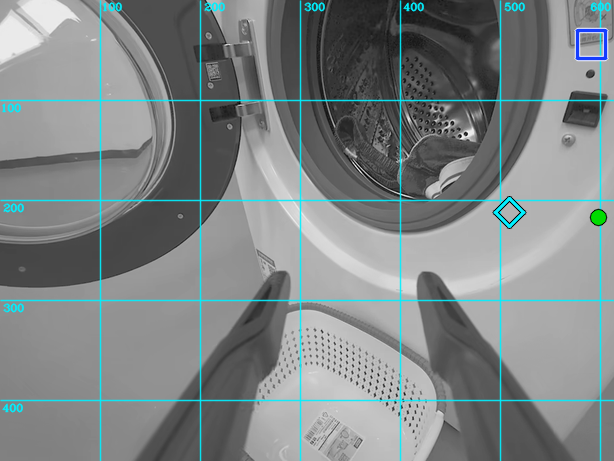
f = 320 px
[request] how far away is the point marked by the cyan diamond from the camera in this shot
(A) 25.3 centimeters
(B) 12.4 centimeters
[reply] A
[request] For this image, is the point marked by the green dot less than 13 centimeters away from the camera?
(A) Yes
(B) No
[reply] B
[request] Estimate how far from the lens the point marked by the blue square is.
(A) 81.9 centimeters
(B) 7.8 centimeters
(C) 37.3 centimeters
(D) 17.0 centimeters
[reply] D
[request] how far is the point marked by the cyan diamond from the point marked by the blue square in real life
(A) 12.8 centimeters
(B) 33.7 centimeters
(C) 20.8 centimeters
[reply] A
